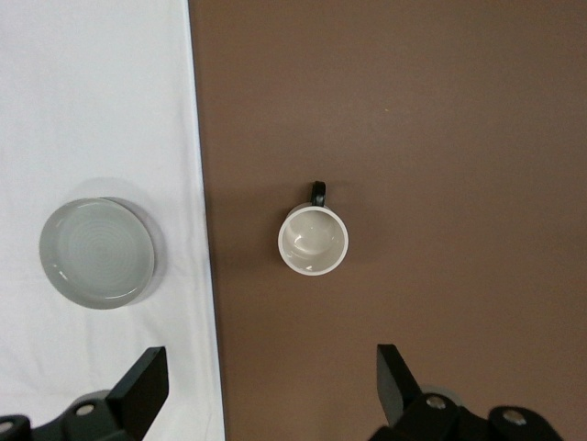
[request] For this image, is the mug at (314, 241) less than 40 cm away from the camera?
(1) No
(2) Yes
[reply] 1
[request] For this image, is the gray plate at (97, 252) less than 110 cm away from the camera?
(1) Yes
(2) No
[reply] 1
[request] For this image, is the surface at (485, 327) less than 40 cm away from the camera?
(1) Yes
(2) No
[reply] 2
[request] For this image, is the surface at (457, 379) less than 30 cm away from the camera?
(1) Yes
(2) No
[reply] 2
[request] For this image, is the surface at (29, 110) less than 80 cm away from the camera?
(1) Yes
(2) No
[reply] 1
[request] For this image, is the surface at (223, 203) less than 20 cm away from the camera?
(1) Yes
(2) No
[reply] 2
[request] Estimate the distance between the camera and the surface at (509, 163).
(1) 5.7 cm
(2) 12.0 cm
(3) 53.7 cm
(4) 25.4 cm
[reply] 3
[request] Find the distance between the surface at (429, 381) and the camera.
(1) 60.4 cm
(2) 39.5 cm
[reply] 1
